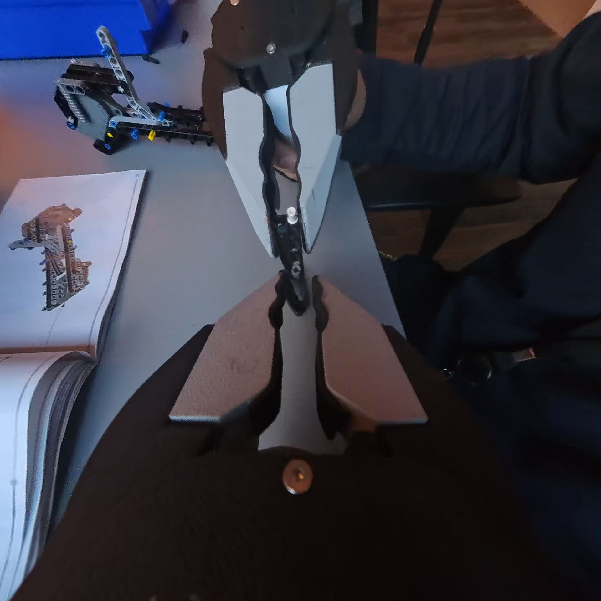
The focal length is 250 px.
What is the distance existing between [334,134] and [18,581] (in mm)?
278

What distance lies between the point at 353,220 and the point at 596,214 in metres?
0.166

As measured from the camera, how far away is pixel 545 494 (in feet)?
0.564

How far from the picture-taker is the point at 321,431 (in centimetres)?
16.1

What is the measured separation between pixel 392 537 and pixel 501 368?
231mm

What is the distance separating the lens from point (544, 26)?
2.082 metres

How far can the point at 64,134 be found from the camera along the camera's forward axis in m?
0.290

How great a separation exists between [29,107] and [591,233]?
1.927 ft

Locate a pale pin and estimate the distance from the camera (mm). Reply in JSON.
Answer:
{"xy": [291, 215], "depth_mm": 138}

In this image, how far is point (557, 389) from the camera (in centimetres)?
17.7

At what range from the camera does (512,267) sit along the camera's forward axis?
0.233 meters

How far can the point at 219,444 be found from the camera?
6.1 cm

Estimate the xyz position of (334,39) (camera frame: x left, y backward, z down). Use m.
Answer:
(-0.019, -0.139, -0.144)

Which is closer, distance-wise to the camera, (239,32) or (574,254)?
(239,32)

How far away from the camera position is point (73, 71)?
227 millimetres

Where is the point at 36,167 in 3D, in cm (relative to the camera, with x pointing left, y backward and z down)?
(27.8, -26.6, -14.0)

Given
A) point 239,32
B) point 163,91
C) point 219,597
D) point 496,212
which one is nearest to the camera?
point 219,597

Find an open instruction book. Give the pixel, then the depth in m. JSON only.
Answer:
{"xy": [65, 260], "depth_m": 0.214}

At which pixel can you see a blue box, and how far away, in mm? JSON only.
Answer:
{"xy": [74, 26], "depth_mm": 332}

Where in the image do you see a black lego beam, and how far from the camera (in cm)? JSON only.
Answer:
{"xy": [293, 260], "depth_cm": 14.0}

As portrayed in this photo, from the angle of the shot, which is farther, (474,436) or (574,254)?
(574,254)
